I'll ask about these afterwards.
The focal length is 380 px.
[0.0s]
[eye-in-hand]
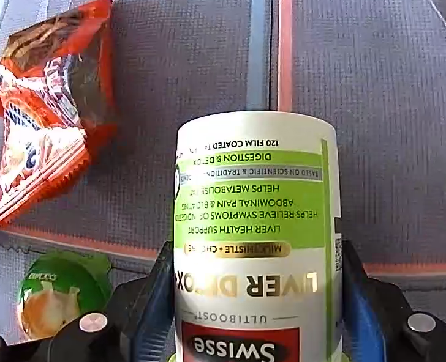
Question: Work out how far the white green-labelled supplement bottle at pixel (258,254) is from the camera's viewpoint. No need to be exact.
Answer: Around 88 millimetres

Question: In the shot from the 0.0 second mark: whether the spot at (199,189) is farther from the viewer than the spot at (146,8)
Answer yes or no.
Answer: No

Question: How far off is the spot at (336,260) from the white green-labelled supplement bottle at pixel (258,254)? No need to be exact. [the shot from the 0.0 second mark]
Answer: Around 22 millimetres

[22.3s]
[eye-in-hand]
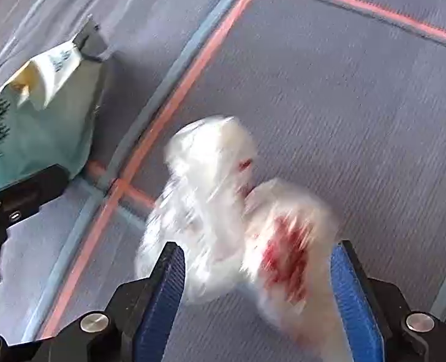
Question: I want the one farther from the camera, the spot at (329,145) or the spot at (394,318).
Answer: The spot at (329,145)

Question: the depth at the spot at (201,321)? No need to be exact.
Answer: Around 167 millimetres

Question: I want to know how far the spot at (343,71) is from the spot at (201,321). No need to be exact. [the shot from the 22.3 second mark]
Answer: Around 141 millimetres

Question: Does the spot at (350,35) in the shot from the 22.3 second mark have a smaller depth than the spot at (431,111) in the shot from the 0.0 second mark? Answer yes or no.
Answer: No

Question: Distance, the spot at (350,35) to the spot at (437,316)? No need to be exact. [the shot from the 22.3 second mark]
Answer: Around 147 millimetres

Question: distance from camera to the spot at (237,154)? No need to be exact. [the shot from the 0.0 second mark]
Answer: Around 93 millimetres

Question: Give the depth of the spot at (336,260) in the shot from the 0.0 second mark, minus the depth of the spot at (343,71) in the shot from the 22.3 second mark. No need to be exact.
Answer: -82 millimetres

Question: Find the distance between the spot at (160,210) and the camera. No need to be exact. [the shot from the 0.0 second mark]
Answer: Around 148 millimetres

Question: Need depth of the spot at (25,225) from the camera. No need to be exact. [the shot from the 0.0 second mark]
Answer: Around 163 millimetres

